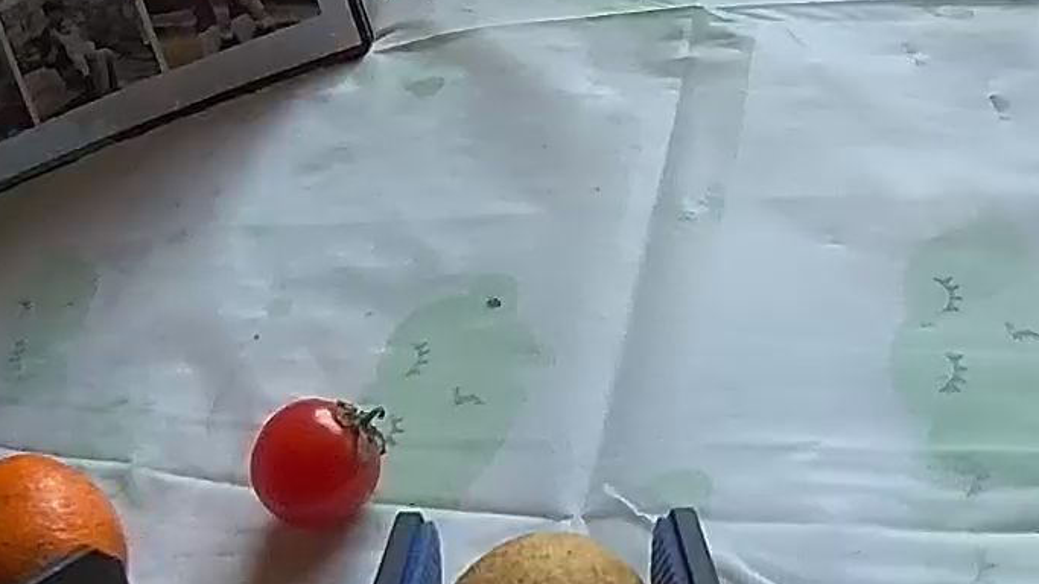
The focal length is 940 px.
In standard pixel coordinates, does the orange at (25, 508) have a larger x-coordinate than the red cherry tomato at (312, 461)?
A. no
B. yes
A. no
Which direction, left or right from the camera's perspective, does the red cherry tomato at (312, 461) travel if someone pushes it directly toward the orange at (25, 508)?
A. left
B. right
A. left
